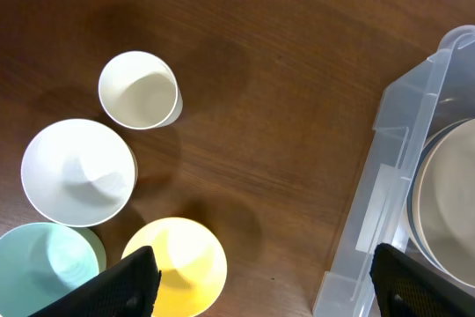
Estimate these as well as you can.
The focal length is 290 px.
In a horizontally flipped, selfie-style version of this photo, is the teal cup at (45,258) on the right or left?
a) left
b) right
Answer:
b
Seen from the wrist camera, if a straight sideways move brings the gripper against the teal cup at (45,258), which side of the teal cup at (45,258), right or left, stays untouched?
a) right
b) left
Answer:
b
